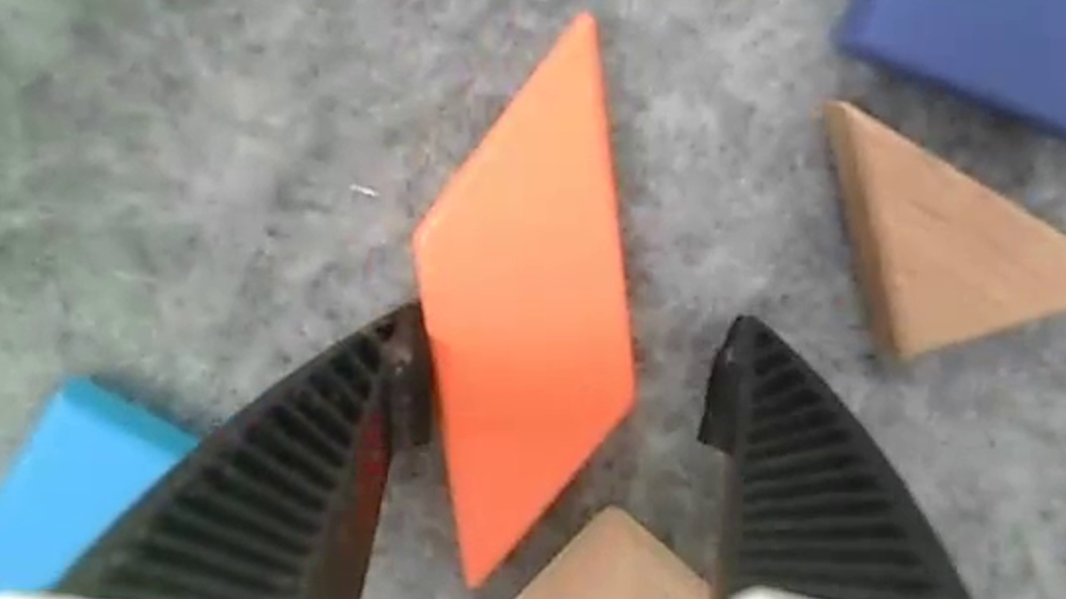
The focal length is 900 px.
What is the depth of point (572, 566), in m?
0.126
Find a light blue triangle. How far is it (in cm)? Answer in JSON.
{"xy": [48, 493], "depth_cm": 11.8}
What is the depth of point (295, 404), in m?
0.102
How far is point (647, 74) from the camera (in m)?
0.124
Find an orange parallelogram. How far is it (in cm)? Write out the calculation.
Location: (523, 305)
Edge pixels: (423, 312), (627, 288)
Size in the image = √((627 − 423)² + (312 − 288)²) = 205 px
Actual size ≈ 2.7 cm
Depth = focal length × actual size ÷ size in the image = 900 × 2.7 ÷ 205 = 11.9 cm
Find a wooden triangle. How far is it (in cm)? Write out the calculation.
Location: (940, 244)
Edge pixels: (883, 343), (980, 184)
Size in the image = √((980 − 883)² + (343 − 184)²) = 186 px
Actual size ≈ 2.5 cm
Depth = focal length × actual size ÷ size in the image = 900 × 2.5 ÷ 186 = 12.1 cm
